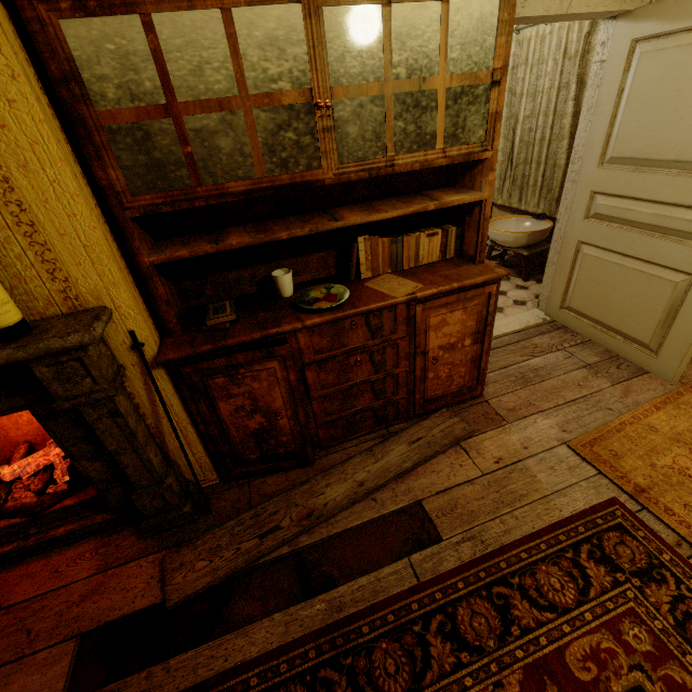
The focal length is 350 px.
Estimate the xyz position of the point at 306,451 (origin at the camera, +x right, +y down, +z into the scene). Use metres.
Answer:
(-0.24, 0.63, 2.08)

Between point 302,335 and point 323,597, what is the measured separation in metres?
1.21

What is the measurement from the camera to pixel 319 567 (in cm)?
168

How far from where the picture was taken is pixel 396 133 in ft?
5.12

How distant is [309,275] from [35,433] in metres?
1.93

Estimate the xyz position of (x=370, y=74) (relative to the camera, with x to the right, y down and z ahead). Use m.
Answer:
(0.10, -1.11, 1.42)

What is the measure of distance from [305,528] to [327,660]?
0.53 meters

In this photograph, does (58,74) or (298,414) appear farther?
(298,414)

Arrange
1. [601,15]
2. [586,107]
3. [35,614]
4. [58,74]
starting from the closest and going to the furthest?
[58,74], [35,614], [601,15], [586,107]

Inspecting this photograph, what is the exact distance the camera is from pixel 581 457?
6.56 feet

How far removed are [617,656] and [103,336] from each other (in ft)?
7.81

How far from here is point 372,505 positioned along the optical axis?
1.89 metres

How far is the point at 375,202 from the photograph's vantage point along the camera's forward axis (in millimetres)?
1940

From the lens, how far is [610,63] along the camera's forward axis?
7.27 feet

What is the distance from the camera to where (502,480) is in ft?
6.34

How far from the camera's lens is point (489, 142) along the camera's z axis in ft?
5.62

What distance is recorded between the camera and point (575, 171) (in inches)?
104

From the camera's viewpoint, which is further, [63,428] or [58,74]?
[63,428]

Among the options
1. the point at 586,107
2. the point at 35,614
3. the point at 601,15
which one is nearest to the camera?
the point at 35,614

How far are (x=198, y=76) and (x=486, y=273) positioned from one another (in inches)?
63.0

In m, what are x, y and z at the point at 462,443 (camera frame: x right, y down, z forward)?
(0.73, 0.61, 2.17)

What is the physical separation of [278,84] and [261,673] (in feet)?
7.39
